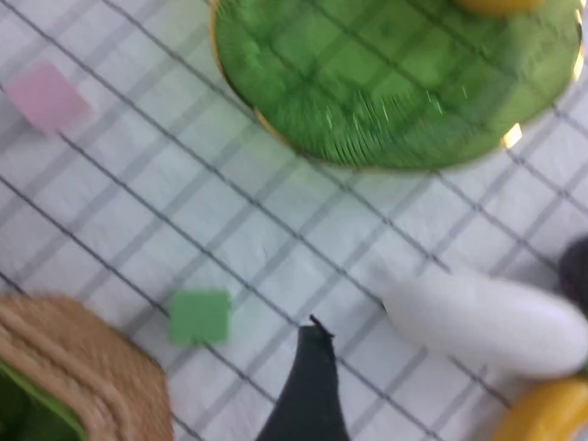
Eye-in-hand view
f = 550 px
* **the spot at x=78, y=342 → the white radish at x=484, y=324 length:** 212mm
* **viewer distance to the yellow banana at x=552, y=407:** 330mm
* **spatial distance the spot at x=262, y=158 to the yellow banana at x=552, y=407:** 230mm
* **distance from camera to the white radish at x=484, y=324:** 308mm
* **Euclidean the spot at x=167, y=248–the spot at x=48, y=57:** 148mm
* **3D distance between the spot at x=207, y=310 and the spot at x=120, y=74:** 168mm
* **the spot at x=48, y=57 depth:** 357mm
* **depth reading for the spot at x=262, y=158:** 362mm
